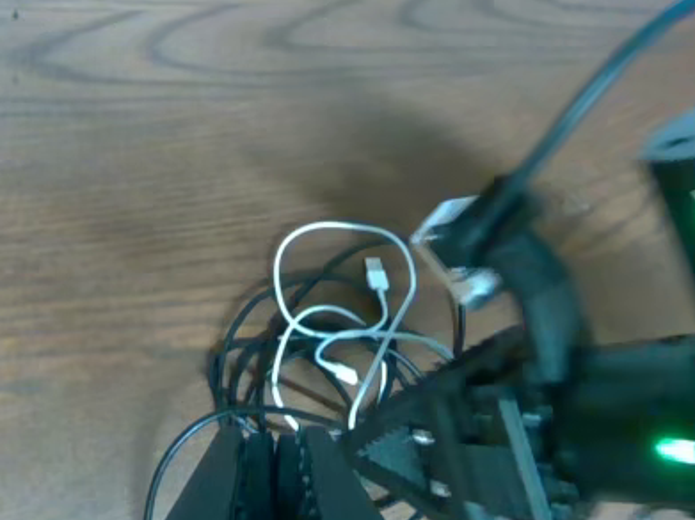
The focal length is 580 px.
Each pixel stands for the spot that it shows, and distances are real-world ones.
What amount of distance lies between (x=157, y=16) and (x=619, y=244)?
17.06 inches

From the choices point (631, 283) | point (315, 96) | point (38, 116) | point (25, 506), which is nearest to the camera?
point (25, 506)

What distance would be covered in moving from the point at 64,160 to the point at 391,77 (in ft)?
0.93

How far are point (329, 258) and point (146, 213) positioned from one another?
0.444 feet

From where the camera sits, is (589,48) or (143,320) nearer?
(143,320)

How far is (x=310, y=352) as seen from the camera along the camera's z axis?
0.39m

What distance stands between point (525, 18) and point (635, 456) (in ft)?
1.68

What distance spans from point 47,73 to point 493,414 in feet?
1.27

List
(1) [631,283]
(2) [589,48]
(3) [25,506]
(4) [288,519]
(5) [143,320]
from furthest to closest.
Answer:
(2) [589,48] → (1) [631,283] → (5) [143,320] → (3) [25,506] → (4) [288,519]

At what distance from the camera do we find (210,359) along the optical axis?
0.37m

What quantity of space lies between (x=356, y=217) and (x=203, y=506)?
15.29 inches

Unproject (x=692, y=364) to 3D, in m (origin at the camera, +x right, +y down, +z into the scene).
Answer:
(0.108, 0.033, 0.197)

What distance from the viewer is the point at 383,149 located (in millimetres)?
479

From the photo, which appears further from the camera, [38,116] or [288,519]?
[38,116]

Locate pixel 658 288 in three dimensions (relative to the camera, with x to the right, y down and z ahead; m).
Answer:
(0.258, 0.024, 0.520)

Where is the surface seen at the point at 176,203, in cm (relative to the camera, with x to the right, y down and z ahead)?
(-12.2, -4.1, 40.1)

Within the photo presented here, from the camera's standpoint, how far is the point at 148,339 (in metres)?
0.36

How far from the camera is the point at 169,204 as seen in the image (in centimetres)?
39.9

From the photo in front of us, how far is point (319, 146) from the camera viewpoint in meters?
0.46

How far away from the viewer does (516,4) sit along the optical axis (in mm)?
602

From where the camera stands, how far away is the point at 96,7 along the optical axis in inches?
17.20

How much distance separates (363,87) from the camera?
497mm

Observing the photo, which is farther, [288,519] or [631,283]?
[631,283]
